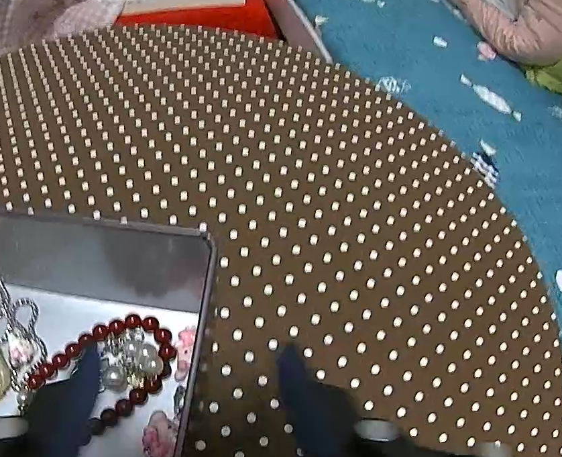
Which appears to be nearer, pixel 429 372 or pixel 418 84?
pixel 429 372

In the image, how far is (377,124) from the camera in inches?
10.97

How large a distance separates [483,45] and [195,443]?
125.5 cm

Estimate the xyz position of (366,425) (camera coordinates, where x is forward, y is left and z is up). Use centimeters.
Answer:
(8.0, -2.0, -4.1)

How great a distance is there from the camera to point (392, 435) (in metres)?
0.077

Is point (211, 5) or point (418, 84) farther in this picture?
point (211, 5)

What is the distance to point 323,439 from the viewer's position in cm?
7.6

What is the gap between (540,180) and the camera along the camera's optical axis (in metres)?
0.720

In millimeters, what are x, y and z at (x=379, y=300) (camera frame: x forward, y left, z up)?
(200, -50, -35)

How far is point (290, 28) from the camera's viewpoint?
111.6 centimetres

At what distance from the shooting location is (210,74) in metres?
0.293

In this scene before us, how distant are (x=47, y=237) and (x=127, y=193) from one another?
3.34 inches

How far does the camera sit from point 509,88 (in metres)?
0.917

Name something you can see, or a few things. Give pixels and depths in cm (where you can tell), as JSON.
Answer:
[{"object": "teal mattress", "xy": [557, 131]}, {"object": "red bead bracelet", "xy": [121, 329]}, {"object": "round brown polka-dot table", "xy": [323, 211], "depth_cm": 22.8}]

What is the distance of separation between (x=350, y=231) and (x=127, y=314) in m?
0.122

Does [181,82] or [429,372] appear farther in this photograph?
[181,82]

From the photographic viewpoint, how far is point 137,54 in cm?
30.3

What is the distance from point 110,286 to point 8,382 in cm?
6.5
